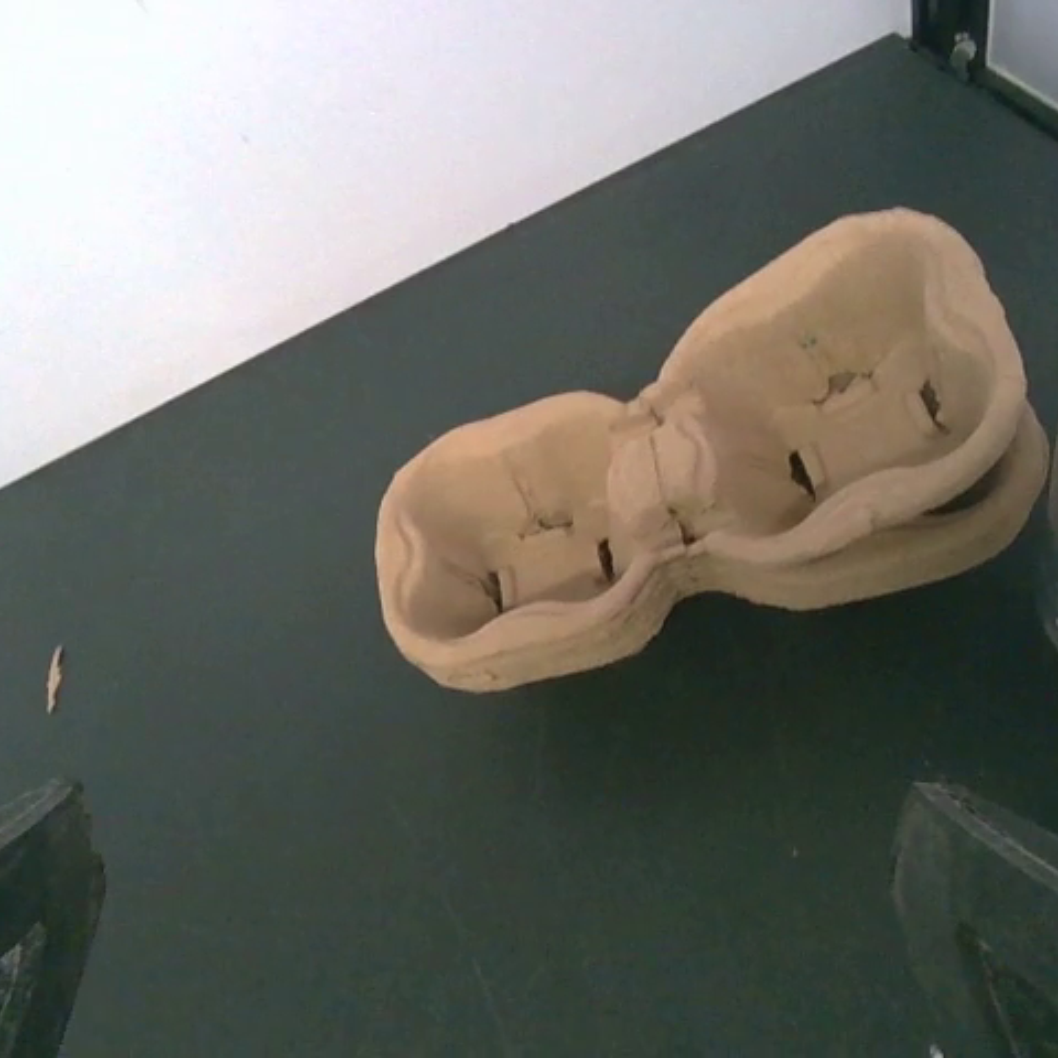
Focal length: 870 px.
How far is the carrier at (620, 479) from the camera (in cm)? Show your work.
Real size ≈ 20.8 cm
Opposite edges: (374, 554), (1020, 360)
Size in the image = √((1020 − 374)² + (554 − 360)²) = 675 px
Distance = focal length × real size ÷ size in the image = 870 × 20.8 ÷ 675 = 26.8 cm
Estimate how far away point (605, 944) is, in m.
0.272
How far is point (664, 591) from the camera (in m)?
0.273
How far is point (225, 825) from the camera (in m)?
0.356
